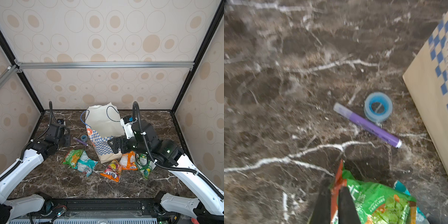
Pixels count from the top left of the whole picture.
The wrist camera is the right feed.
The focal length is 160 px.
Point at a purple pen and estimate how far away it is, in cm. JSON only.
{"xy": [367, 125], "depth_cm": 28.4}
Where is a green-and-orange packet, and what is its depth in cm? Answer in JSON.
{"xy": [384, 208], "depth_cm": 20.6}
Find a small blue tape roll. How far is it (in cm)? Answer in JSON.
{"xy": [378, 107], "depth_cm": 30.4}
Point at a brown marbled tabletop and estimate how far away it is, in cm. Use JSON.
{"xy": [267, 86], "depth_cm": 33.9}
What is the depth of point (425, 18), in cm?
36.7
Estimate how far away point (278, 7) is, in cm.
41.2
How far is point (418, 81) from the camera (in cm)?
26.1
